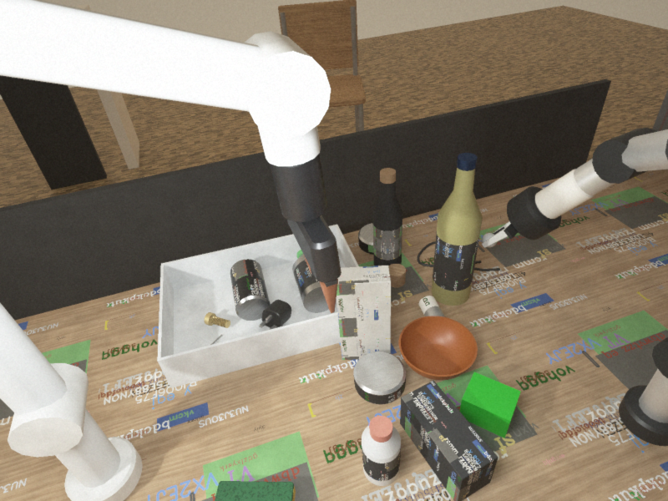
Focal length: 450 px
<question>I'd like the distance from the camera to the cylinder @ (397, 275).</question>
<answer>91.3 centimeters</answer>
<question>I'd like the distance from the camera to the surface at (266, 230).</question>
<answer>125.8 centimeters</answer>
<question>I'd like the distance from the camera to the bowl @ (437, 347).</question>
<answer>79.8 centimeters</answer>
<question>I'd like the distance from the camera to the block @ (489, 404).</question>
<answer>65.8 centimeters</answer>
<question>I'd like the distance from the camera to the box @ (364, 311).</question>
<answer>71.8 centimeters</answer>
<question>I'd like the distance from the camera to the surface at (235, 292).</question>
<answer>87.5 centimeters</answer>
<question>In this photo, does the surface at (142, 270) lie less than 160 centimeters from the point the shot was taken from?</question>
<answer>yes</answer>
